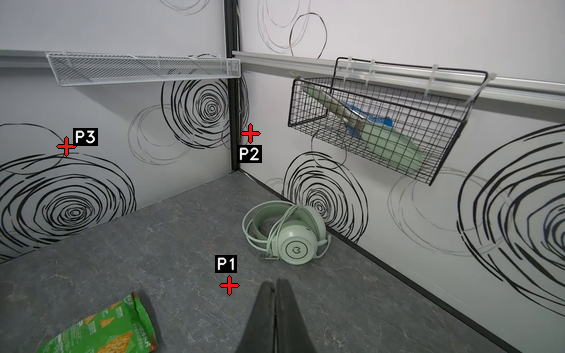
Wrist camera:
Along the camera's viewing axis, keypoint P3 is 49.0 centimeters out.
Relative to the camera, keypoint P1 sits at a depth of 44.5 centimeters.
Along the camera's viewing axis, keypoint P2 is 82.8 centimeters out.
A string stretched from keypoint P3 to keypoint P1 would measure 53.1 centimeters.
